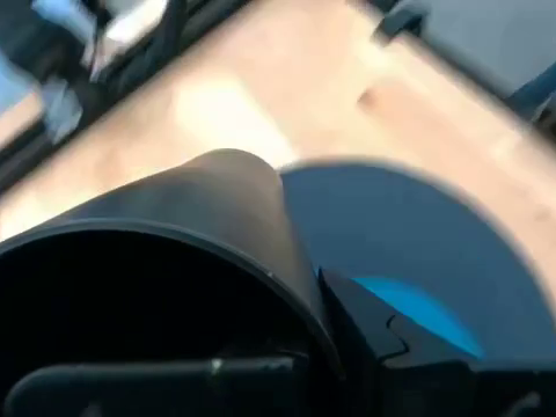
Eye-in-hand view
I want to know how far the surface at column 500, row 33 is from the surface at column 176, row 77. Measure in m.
0.405 m.
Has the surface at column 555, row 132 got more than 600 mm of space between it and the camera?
No.
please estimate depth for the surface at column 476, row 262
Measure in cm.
32.1 cm.
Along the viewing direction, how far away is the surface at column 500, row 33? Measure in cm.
40.2 cm.
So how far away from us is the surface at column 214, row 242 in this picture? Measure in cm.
6.6 cm.
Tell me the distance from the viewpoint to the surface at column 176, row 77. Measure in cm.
53.4 cm.
